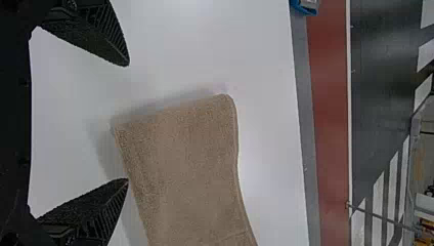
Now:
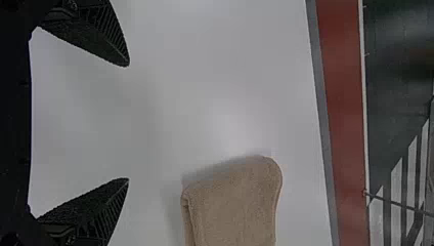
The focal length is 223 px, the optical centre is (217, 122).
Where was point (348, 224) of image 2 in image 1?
[331, 236]
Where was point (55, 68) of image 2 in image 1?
[55, 88]
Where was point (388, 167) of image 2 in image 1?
[371, 180]
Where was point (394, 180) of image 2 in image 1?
[376, 193]
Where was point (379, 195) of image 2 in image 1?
[361, 207]
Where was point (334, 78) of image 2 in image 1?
[321, 92]
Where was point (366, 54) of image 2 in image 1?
[353, 71]
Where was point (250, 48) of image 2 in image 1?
[236, 71]
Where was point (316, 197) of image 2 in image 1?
[295, 209]
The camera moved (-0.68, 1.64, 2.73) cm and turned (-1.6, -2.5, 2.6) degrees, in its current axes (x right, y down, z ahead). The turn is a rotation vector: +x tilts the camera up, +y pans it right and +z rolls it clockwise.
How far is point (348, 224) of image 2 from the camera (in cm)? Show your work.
Match in image 1: (331, 236)
Lens distortion: small
Without the rotation = (331, 236) rotated by (1.6, 2.5, -2.6) degrees = (347, 225)
Shift in x = 347 - 348 = -1 px, too small to triangulate
Depth ≈ 278.4 cm
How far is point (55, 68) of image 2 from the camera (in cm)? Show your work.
Match in image 1: (55, 88)
Lens distortion: small
Without the rotation = (55, 88) rotated by (1.6, 2.5, -2.6) degrees = (67, 90)
Shift in y = 90 - 68 = 22 px
Pixels from centre = 90 - 122 = -32 px
Depth = (focal length * move down - pixels from centre * move ahead) / shift = (223 * 1.64 - (-32) * 2.73) / 22 = (365.72 - (-87.36)) / 22 = 453.08 / 22 = 20.6 cm
